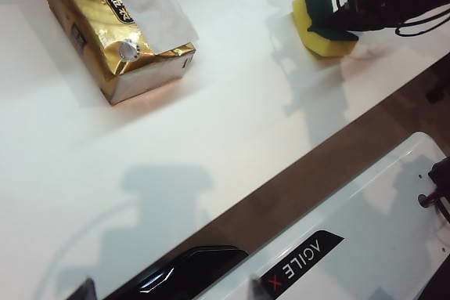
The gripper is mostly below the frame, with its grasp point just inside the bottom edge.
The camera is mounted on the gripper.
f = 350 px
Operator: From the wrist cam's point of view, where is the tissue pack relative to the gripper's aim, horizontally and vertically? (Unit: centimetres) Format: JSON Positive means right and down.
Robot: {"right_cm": -8.7, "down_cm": -0.1}
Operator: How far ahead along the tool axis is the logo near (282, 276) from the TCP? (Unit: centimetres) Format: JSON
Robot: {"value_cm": 21.1}
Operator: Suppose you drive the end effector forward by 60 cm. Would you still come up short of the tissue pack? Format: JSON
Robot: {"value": false}
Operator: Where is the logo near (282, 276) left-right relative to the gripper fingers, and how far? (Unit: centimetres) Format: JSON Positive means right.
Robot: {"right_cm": 9.0}
